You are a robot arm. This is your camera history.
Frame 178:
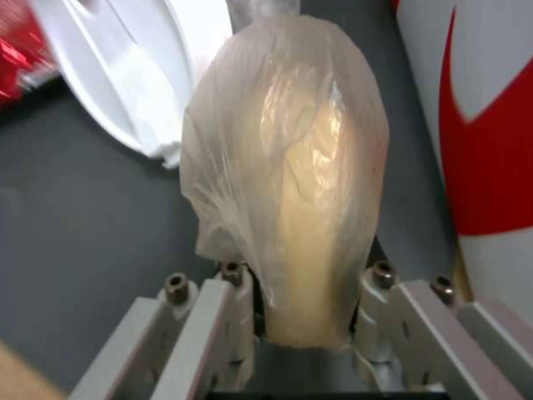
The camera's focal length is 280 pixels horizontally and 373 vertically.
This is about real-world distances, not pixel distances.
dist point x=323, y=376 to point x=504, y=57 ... 13 cm
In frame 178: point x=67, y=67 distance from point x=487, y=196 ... 19 cm
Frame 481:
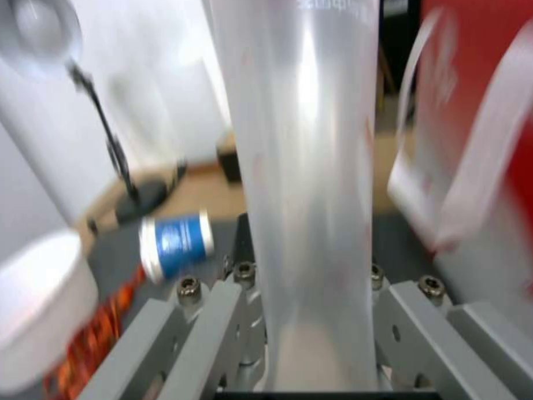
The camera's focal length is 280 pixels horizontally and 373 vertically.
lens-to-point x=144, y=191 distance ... 77 cm
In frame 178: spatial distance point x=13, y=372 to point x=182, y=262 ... 7 cm
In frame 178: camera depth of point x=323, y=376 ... 11 cm
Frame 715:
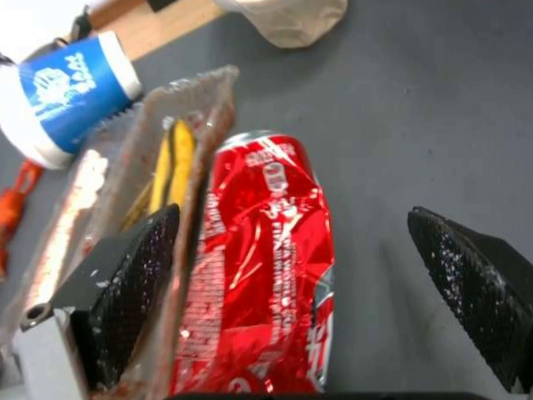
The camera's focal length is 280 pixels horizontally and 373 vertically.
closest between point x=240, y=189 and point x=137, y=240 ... point x=137, y=240
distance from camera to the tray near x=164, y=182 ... 20 cm
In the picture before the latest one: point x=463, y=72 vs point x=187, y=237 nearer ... point x=463, y=72
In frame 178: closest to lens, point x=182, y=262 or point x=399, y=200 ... point x=182, y=262
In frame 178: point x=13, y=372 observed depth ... 10 cm
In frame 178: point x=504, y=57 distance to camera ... 12 cm
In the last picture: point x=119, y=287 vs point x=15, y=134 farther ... point x=15, y=134
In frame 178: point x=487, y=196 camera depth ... 12 cm
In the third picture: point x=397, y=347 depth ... 12 cm
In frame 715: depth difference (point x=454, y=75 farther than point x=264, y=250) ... 3 cm
